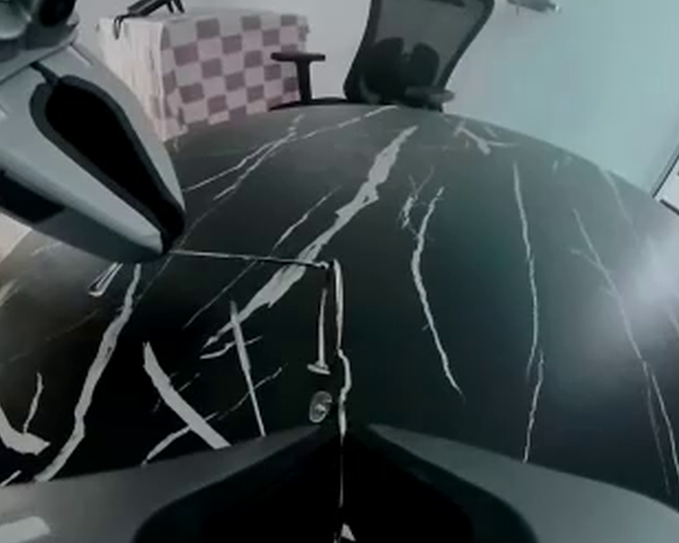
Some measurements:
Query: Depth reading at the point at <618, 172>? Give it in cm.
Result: 117.3
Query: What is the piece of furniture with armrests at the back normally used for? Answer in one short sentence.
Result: It is normally used for sitting on.
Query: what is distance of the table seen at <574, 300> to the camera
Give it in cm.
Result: 21.6
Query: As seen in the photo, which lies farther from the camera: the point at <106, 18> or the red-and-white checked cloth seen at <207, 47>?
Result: point at <106, 18>
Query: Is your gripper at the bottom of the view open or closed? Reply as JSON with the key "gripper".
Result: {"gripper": "closed"}
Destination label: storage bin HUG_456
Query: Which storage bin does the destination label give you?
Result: Bin HUG_456
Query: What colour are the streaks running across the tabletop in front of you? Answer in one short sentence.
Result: The streaks are white.
